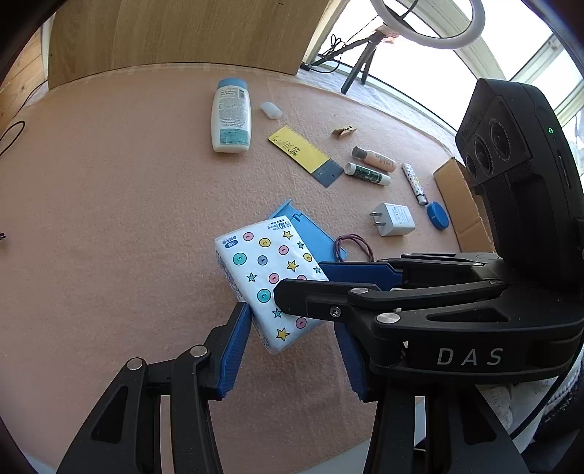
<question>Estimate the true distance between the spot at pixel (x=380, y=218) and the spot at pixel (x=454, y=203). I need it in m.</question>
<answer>I get 0.228 m.</answer>
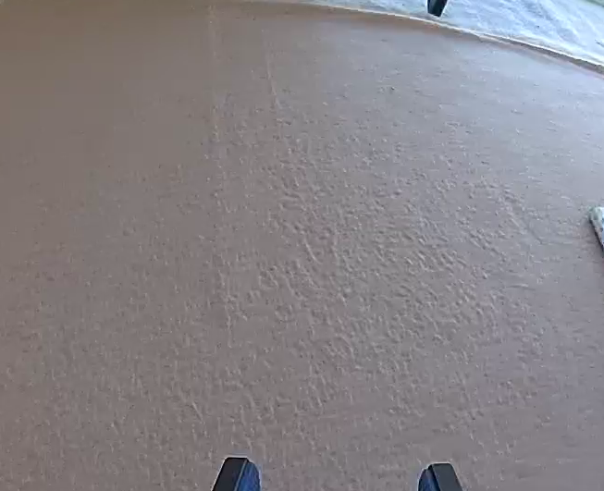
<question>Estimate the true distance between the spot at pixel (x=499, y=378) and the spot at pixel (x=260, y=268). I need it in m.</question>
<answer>I get 0.115 m.</answer>
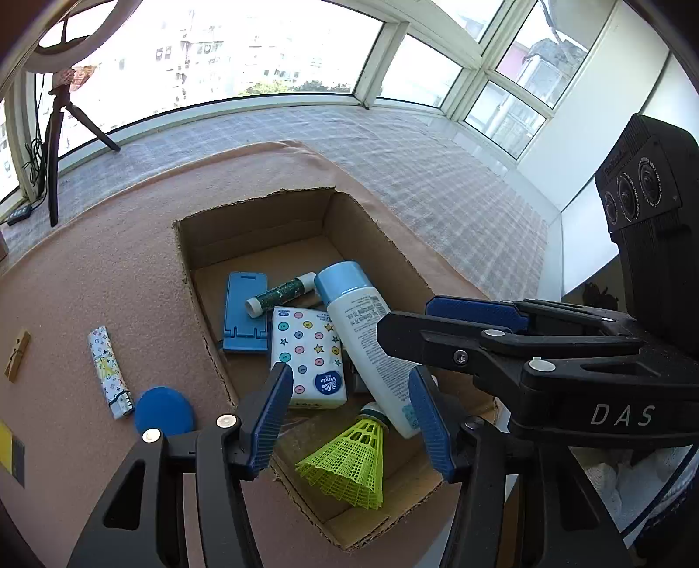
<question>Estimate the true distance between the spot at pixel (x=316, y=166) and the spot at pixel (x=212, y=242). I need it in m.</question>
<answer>I get 0.241 m.</answer>
